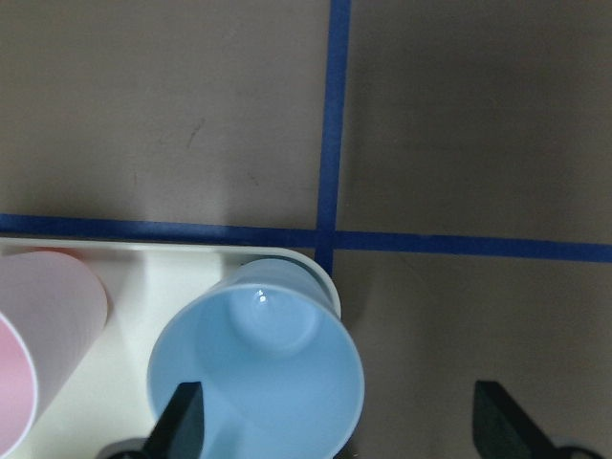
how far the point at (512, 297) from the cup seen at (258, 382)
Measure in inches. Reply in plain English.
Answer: The real-world distance between the point at (512, 297) and the cup seen at (258, 382) is approximately 5.6 inches.
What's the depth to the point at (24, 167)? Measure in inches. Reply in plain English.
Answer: From where the picture was taken, the point at (24, 167) is about 8.9 inches away.
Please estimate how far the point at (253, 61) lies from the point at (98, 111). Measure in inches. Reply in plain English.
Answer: In the real scene, the point at (253, 61) and the point at (98, 111) are separated by 3.2 inches, point to point.
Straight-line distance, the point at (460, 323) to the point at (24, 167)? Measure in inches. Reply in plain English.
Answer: The vector from the point at (460, 323) to the point at (24, 167) has a length of 9.6 inches.
